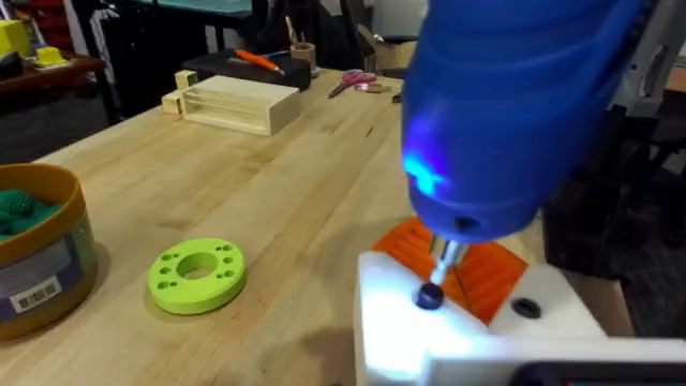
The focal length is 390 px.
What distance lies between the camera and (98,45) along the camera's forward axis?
2343 millimetres

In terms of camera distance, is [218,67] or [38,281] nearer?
[38,281]

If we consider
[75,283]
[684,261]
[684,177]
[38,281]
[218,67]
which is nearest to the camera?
[38,281]

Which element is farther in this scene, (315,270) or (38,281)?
(315,270)

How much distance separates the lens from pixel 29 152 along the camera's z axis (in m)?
2.301

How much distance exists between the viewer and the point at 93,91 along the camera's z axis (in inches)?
126.91

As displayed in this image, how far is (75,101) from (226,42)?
1.440 meters

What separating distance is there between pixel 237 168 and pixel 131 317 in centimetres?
27.4

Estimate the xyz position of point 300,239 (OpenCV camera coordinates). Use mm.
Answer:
(-44, 48, 439)

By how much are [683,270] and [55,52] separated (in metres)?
2.427

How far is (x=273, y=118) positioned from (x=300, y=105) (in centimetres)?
14.9

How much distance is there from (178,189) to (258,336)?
27.0 centimetres

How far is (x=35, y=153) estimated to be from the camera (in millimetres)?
2291

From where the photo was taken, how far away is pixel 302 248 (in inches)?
16.80

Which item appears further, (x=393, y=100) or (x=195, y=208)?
(x=393, y=100)

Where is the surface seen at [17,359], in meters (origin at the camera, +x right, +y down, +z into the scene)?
(-0.253, 0.127, 0.306)

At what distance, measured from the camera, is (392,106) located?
0.804 metres

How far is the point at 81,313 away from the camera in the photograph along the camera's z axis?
1.130 ft

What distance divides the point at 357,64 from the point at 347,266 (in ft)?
4.674

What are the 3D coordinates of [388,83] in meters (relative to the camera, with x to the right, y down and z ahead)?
(0.116, -0.271, 0.925)

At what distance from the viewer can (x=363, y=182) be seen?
0.546m

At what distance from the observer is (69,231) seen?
316mm

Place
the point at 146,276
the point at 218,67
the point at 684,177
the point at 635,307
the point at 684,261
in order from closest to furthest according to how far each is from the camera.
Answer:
1. the point at 146,276
2. the point at 218,67
3. the point at 635,307
4. the point at 684,261
5. the point at 684,177
